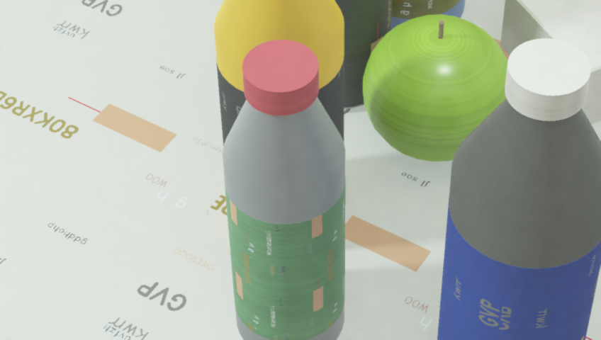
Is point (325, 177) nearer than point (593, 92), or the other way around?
point (325, 177)

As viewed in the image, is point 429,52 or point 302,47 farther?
point 429,52

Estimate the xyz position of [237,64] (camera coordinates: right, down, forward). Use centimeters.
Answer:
(-2.7, -4.6, 64.9)

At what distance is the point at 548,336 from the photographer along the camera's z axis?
615mm

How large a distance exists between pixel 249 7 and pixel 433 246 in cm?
17.1

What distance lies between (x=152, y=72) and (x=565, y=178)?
0.325m

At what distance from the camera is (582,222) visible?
56.8 cm

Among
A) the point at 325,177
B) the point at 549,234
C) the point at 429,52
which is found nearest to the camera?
the point at 549,234

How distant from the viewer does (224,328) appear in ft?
2.313

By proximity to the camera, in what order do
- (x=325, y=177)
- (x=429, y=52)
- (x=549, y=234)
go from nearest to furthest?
(x=549, y=234)
(x=325, y=177)
(x=429, y=52)

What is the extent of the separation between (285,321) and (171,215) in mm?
112

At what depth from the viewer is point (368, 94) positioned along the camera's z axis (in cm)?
75.0

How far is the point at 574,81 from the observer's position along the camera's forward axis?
540 millimetres

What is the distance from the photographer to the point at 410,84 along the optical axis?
728 millimetres

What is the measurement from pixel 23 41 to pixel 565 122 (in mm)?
390

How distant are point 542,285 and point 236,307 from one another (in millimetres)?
162

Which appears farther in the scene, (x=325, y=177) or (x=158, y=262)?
(x=158, y=262)

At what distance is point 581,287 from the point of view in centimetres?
60.1

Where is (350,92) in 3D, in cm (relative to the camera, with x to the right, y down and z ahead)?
(2.6, -4.1, 78.7)

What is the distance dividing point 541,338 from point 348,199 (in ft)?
0.559

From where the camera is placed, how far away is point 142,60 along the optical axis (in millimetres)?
830

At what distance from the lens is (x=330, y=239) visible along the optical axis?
640mm

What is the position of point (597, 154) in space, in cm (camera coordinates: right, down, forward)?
(11.3, -0.6, 56.9)
